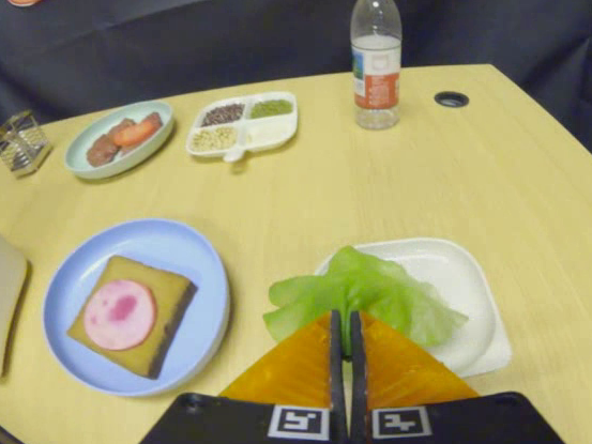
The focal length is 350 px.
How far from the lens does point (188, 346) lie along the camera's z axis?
0.247m

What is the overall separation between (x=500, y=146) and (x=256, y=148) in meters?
0.320

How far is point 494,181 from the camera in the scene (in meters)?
0.334

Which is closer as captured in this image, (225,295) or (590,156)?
(225,295)

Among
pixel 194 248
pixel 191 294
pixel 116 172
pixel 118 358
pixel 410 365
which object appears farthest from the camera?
pixel 116 172

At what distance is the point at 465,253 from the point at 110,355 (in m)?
0.310

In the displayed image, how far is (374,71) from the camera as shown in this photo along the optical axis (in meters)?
0.368

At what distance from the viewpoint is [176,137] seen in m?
0.525

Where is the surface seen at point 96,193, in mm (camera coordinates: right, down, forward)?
(-302, -34, 453)

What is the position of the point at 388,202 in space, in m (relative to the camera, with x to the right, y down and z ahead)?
(0.094, -0.022, 0.346)

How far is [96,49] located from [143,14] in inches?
6.33

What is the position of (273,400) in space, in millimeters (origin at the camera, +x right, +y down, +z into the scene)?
(-9, 59, 85)

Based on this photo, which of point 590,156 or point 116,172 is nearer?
point 590,156

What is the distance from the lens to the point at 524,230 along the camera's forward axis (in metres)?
0.278

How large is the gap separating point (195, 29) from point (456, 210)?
0.670 metres

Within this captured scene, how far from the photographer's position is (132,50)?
639 mm

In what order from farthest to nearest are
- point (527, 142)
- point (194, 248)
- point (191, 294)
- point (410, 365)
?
1. point (527, 142)
2. point (194, 248)
3. point (191, 294)
4. point (410, 365)

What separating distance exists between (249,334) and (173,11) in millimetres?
722

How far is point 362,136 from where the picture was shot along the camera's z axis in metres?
0.439

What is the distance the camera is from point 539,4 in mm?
468

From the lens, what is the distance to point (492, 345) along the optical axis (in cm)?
20.1

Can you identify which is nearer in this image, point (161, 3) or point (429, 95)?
point (429, 95)

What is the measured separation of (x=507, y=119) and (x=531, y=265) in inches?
11.42
